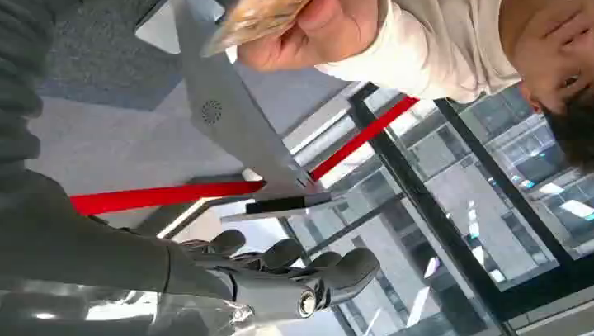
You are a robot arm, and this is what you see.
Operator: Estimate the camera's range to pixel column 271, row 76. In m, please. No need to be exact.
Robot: about 2.58 m
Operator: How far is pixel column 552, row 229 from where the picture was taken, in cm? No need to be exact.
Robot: about 296 cm
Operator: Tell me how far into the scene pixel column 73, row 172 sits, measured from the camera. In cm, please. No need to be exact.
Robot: about 217 cm
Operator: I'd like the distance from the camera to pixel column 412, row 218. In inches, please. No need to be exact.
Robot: about 141 in
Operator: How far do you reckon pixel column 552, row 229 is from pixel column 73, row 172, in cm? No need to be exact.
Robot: about 359 cm
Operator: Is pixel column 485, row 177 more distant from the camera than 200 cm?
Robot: yes
